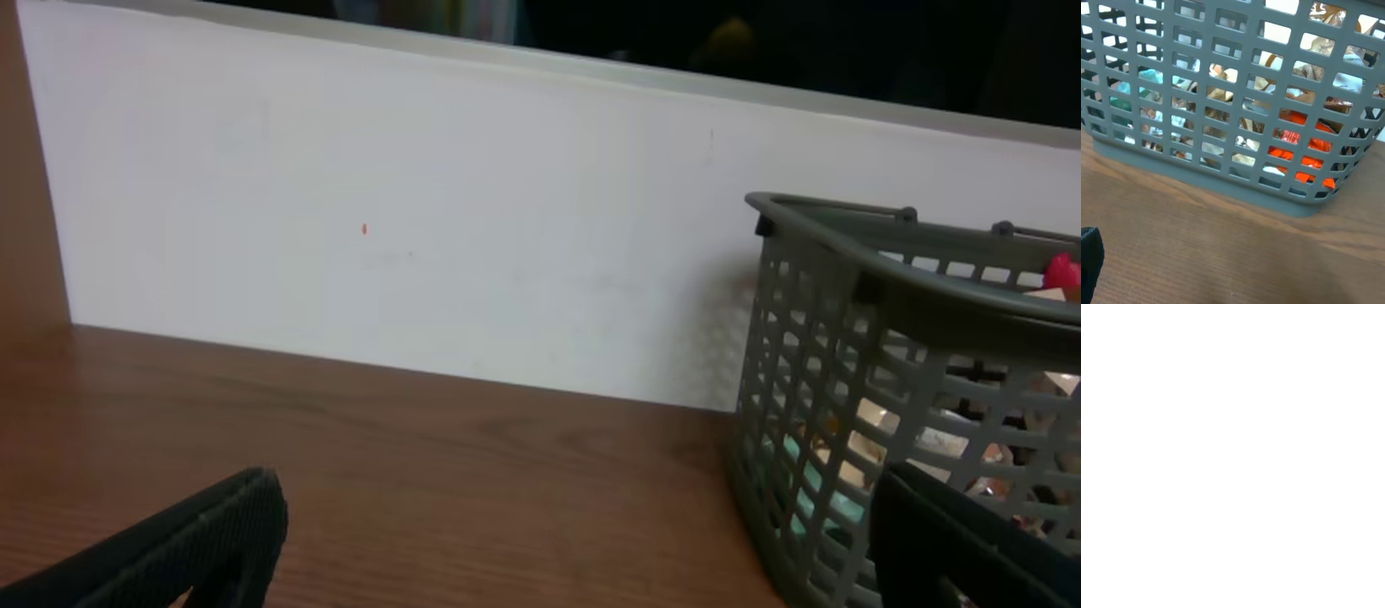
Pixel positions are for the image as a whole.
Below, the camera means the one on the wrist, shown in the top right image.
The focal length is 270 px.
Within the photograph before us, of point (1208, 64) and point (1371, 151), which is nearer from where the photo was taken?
point (1208, 64)

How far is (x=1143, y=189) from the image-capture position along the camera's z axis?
0.35 metres

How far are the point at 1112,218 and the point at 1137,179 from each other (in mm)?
66

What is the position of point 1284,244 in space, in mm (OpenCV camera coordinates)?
(59, 106, 311)

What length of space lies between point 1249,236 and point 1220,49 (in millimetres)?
203

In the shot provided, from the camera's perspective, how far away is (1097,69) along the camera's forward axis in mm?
292

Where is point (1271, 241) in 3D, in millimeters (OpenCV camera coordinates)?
(45, 102, 312)

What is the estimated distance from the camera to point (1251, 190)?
1.116 feet

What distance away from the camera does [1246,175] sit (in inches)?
12.89

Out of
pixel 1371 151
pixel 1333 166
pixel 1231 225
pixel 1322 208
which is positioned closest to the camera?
pixel 1333 166

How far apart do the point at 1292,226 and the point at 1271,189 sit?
0.193ft

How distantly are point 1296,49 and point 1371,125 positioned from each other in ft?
0.33

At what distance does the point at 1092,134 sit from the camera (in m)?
0.36

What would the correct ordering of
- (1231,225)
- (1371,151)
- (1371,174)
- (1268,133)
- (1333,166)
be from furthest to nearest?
1. (1371,151)
2. (1371,174)
3. (1231,225)
4. (1333,166)
5. (1268,133)

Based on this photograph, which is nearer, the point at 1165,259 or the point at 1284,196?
the point at 1165,259

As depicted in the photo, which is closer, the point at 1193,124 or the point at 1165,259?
the point at 1165,259

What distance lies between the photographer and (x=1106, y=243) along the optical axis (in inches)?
10.96

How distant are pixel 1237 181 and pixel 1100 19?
213mm

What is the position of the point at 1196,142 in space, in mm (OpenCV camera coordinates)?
(-40, -11, 310)

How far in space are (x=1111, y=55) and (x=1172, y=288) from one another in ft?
0.75

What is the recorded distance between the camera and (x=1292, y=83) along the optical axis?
0.24 m

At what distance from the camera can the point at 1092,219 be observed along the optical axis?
0.977 feet

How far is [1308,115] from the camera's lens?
0.816ft
